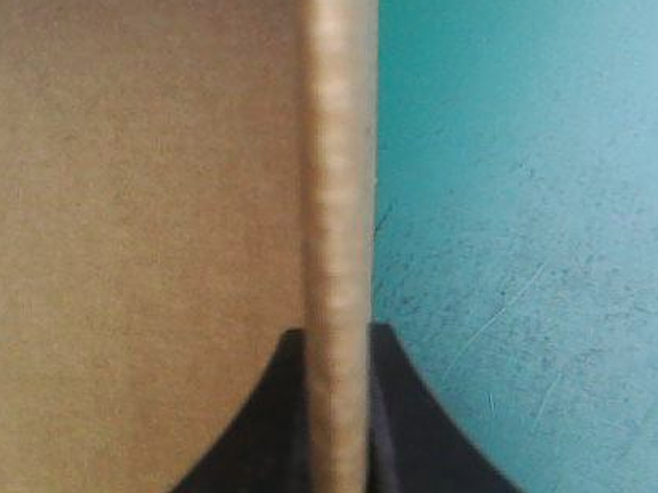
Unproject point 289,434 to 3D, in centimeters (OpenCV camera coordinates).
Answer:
(-0.4, 2.1, 8.9)

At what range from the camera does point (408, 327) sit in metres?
0.427

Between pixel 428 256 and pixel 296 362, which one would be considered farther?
pixel 428 256

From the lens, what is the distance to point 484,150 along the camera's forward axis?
451mm

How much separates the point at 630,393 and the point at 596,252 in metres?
0.072

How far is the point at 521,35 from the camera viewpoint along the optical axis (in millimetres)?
470

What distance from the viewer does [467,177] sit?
0.448m

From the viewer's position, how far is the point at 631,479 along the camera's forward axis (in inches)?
14.81

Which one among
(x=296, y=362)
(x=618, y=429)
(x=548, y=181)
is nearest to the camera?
(x=296, y=362)

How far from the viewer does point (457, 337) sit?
41.9cm

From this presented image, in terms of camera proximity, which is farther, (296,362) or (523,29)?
(523,29)

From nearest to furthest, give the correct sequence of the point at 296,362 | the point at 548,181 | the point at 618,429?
the point at 296,362 < the point at 618,429 < the point at 548,181

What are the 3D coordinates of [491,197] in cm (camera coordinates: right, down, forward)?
(9.0, -2.8, 44.0)

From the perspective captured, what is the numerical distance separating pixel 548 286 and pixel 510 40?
155 millimetres

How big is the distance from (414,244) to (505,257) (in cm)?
5.0

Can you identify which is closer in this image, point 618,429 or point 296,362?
point 296,362

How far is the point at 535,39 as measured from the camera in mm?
467

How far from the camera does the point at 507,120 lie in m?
0.453

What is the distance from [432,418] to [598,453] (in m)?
0.321

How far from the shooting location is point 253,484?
8.0 cm

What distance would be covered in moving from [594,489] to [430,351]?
3.88 inches

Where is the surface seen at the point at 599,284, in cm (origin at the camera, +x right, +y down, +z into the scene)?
(13.8, 1.9, 40.9)
